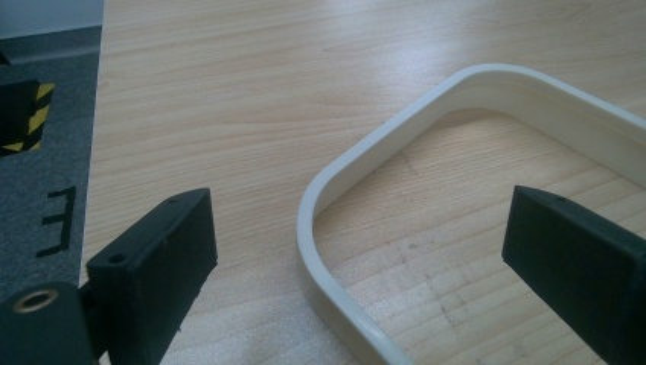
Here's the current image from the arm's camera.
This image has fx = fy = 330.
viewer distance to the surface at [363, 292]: 14.4 cm.
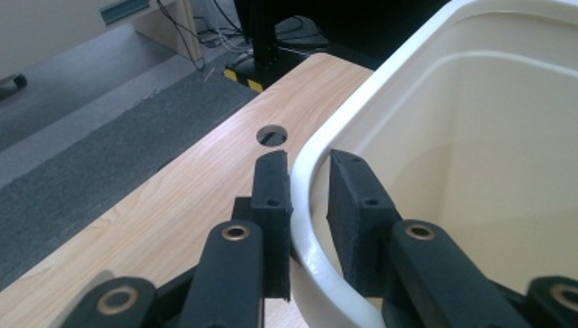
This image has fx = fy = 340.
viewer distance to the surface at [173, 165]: 49.1 cm.
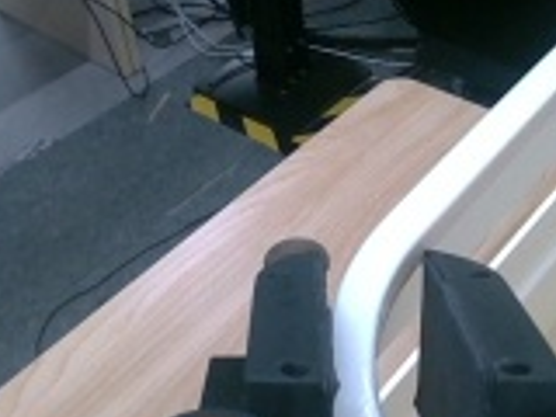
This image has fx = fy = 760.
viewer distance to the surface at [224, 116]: 165.9 cm.
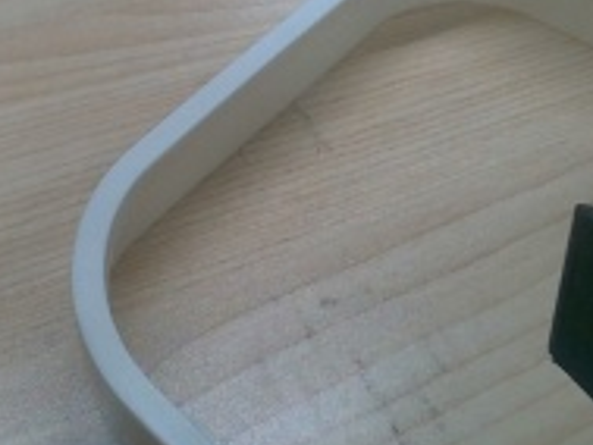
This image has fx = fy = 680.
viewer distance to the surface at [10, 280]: 15.1 cm.
